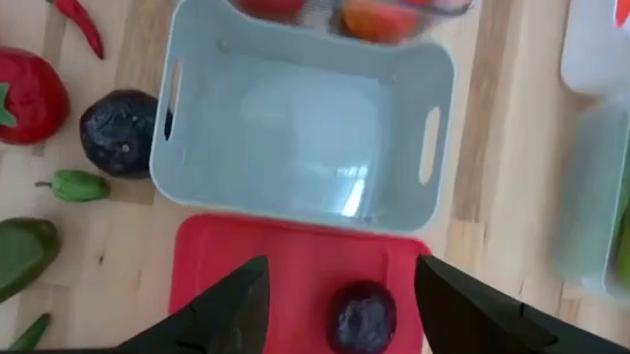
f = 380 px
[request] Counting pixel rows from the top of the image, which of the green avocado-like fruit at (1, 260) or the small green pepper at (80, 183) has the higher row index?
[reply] the green avocado-like fruit
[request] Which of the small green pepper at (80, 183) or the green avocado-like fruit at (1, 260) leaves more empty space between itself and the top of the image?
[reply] the green avocado-like fruit
